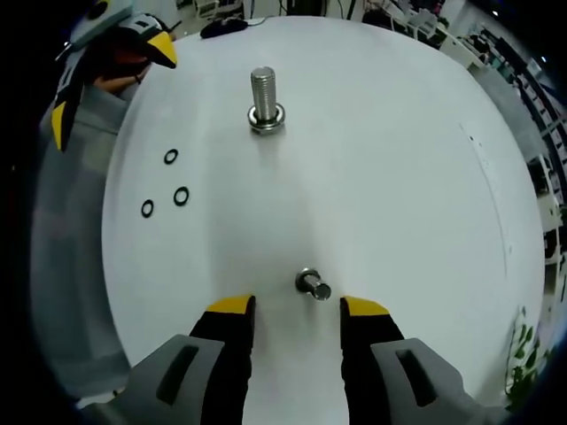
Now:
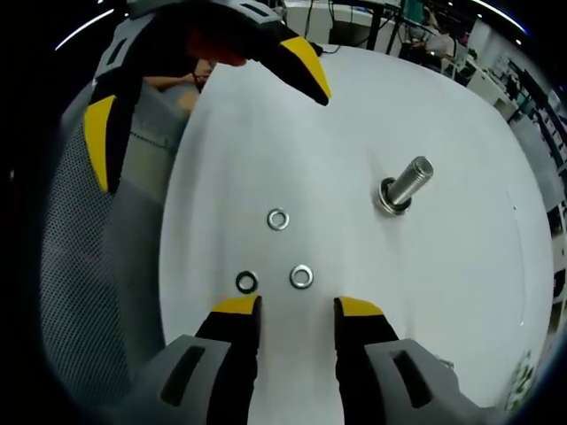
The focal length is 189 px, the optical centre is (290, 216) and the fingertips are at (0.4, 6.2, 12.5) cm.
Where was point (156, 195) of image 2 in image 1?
[101, 168]
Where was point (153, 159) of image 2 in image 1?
[102, 142]
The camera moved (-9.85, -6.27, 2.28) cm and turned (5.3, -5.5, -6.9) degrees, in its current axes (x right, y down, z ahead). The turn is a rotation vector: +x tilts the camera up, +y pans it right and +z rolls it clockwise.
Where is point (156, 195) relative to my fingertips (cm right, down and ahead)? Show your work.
Match in image 1: (101, 168)
Lens distortion: too large to triangulate
Depth by eye ≈ 18.1 cm
Right of the camera ≈ -15.9 cm
Down from the camera ≈ -2.5 cm
Offset = (right, down, depth) − fingertips = (-15.9, -2.5, 18.1) − (0.4, 6.2, 12.5) = (-16.3, -8.7, 5.6) cm
Between the fingers? no
